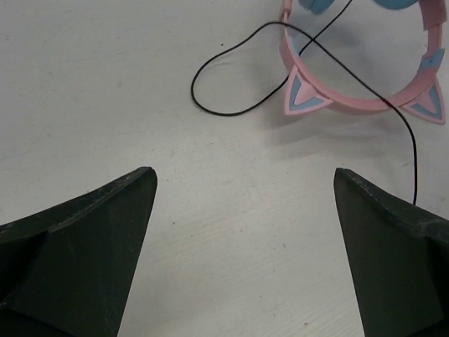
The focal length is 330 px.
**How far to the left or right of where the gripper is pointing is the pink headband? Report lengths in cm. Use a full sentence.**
Measured sideways from the fingers, the position of the pink headband is 5.5 cm right.

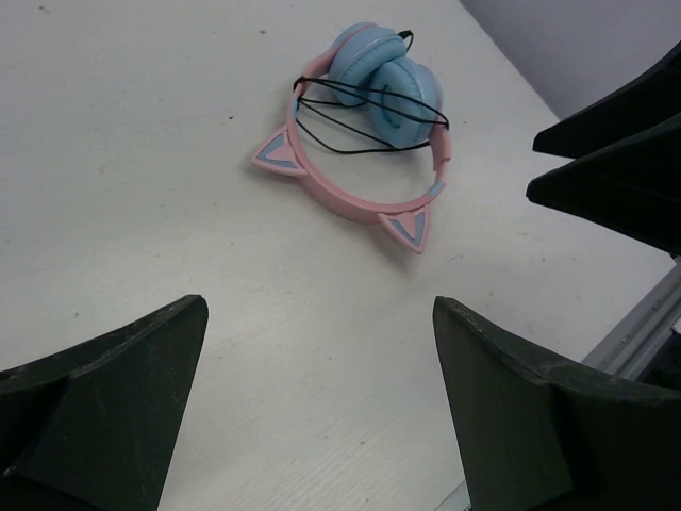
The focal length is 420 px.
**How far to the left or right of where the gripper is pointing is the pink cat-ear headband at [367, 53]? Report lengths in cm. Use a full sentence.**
Measured sideways from the fingers, the position of the pink cat-ear headband is 3.7 cm right.

